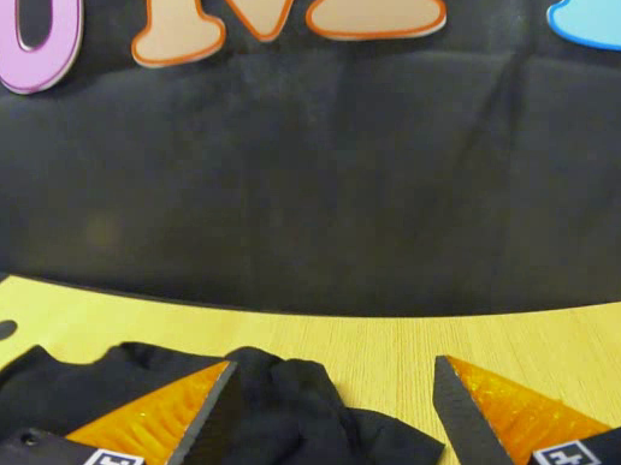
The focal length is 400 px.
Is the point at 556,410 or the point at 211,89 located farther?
the point at 211,89

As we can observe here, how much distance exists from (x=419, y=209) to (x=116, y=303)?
417mm

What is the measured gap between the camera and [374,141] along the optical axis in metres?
0.410

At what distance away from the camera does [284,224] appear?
1.531ft

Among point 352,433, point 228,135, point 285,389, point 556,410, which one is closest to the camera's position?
point 556,410

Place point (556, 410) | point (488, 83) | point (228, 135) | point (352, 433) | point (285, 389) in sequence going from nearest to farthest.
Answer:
point (556, 410), point (352, 433), point (285, 389), point (488, 83), point (228, 135)

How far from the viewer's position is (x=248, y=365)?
0.344 meters

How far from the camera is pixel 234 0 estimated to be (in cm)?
35.6

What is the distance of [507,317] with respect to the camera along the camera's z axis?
411 millimetres

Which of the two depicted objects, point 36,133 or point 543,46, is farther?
point 36,133

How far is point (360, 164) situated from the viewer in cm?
42.4

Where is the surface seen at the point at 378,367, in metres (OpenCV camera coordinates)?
(0.065, 0.148, 0.361)

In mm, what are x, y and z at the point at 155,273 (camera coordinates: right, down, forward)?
(-218, 64, 526)

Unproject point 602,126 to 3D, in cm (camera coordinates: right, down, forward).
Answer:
(33.6, -14.2, 35.4)

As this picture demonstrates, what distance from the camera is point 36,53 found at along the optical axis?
16.32 inches

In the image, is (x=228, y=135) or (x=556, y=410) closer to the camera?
(x=556, y=410)

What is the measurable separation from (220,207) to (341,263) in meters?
0.165

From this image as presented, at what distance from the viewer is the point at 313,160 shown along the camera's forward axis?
43.0 centimetres

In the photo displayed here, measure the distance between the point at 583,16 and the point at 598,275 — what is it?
375 millimetres

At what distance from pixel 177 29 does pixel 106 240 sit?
13.36 inches

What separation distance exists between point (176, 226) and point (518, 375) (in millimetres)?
441

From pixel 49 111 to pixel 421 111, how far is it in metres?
0.497

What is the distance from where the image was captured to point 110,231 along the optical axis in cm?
51.2
